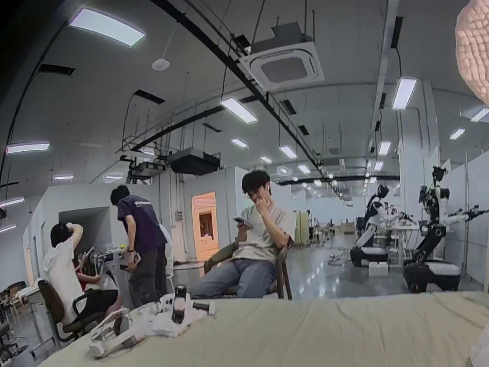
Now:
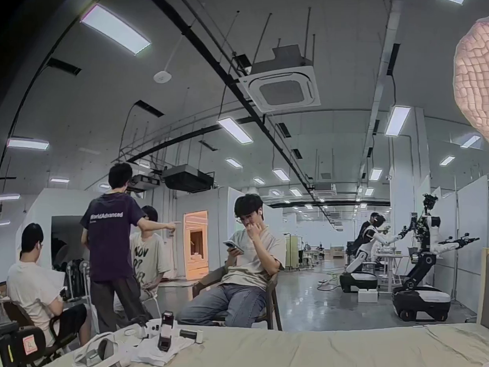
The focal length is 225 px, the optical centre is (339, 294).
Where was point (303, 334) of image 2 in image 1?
[312, 301]
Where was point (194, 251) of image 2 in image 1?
[204, 233]
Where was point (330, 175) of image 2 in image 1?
[338, 150]
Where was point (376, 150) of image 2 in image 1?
[384, 123]
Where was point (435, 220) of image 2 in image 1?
[444, 192]
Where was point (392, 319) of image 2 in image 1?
[402, 291]
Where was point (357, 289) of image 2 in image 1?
[368, 262]
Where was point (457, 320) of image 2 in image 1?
[465, 290]
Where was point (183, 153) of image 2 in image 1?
[187, 136]
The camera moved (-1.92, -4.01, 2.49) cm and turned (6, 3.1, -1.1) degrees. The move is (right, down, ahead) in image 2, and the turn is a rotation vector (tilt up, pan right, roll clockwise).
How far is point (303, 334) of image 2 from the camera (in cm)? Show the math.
Match in image 1: (312, 301)
Lens distortion: small
With the camera's turn undone = (312, 301) rotated by (-6, -3.1, 1.1) degrees = (299, 324)
Shift in y = 324 - 334 = -10 px
Pixels from centre = 324 - 294 = 30 px
Depth = (focal length * move down - pixels from centre * move ahead) / shift = (225 * (-4.01) - 30 * 2.49) / (-10) = (-902.25 - 74.7) / (-10) = -976.95 / (-10) = 97.7 cm
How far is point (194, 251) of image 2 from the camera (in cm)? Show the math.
Match in image 1: (204, 233)
Lens distortion: too large to triangulate
Estimated depth: about 650.5 cm
